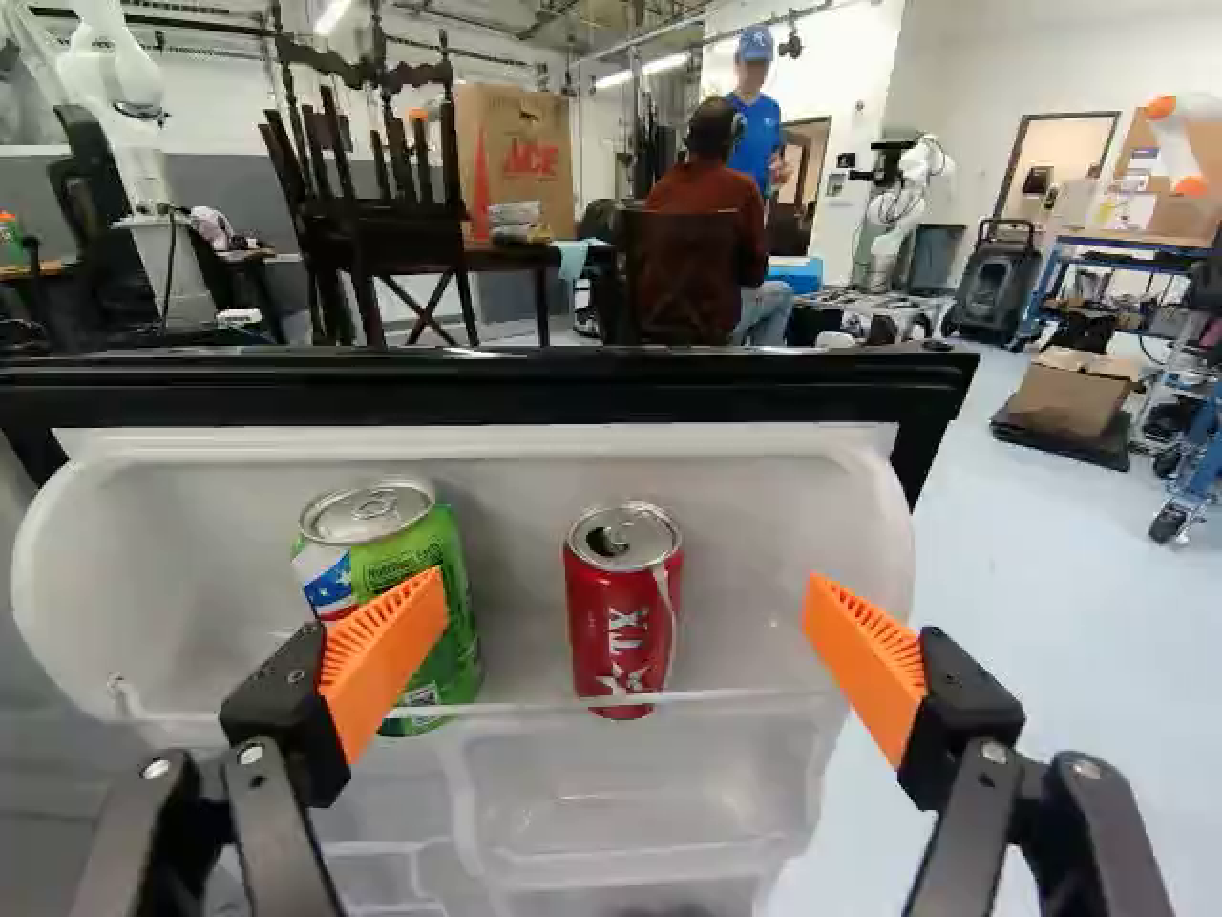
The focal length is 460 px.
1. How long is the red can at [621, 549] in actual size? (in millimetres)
89
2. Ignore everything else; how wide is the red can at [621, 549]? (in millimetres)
51
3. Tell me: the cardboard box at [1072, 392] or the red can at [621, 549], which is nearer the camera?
red can
